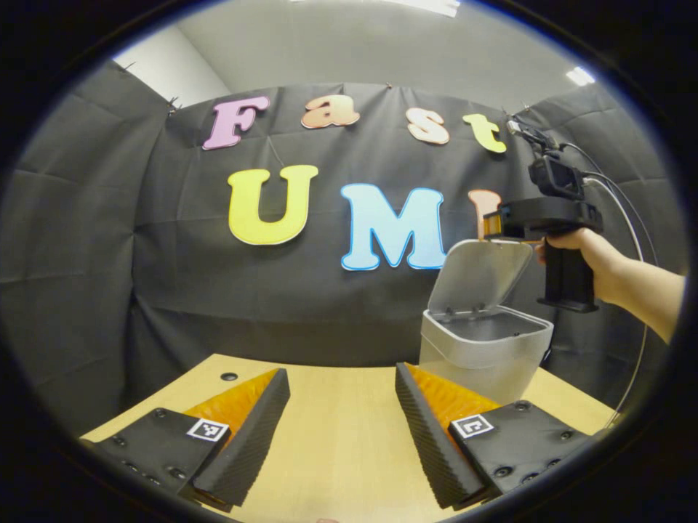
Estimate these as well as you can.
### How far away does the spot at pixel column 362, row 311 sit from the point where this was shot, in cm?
About 76 cm

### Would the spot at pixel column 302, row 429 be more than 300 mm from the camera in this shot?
Yes

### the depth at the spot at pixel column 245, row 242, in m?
About 0.76 m

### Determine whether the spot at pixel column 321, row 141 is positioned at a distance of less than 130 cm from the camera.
Yes

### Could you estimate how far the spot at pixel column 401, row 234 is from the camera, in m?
About 0.75 m

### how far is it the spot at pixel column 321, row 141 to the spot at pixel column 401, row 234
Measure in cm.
About 52 cm

